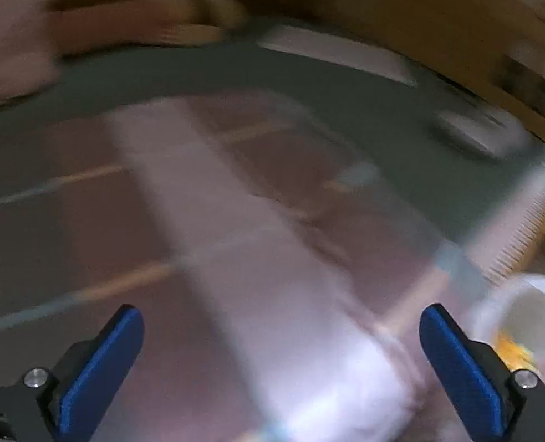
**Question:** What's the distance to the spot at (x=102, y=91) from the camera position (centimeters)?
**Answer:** around 66 centimeters

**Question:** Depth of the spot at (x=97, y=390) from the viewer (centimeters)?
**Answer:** around 8 centimeters

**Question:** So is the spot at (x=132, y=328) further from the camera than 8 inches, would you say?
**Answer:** no

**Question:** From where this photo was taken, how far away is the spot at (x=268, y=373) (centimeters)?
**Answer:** around 29 centimeters

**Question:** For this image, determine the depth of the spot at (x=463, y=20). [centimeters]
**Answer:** around 99 centimeters

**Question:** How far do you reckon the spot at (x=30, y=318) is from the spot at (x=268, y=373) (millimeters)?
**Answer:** around 247 millimeters

